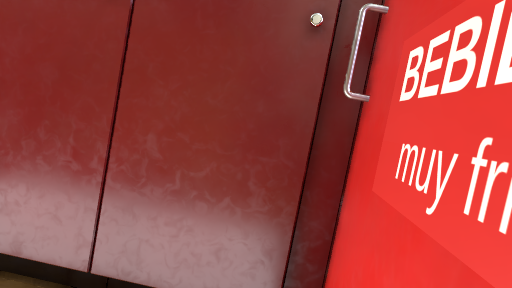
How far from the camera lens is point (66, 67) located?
806 mm

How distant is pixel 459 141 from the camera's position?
28.8 centimetres

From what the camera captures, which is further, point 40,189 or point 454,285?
point 40,189

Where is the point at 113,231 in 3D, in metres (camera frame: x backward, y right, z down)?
(-0.820, -0.308, 0.189)

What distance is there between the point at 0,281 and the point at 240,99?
73.6 centimetres

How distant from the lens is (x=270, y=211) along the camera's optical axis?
0.79 m

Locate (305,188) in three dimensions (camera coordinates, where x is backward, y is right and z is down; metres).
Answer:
(-0.806, 0.105, 0.094)

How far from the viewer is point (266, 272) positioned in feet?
2.63

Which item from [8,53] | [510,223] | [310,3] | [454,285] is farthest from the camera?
[8,53]

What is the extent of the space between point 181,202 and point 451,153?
1.990 feet

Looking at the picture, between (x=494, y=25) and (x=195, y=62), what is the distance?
599 millimetres

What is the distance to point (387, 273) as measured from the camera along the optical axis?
0.39 meters

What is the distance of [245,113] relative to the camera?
2.571ft

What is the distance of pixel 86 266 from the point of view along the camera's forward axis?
0.83 m

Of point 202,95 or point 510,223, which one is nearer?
point 510,223

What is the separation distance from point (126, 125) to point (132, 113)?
0.03 m

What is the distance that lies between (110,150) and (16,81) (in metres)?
0.25

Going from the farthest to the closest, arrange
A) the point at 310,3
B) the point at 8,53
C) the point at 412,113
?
the point at 8,53 > the point at 310,3 > the point at 412,113

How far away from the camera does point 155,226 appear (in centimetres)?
81.2

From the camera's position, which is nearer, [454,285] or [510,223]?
[510,223]

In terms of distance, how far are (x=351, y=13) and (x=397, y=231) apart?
53.3 cm

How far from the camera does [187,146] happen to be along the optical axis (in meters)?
0.80

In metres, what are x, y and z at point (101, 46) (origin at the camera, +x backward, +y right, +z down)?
(-0.798, -0.324, -0.205)
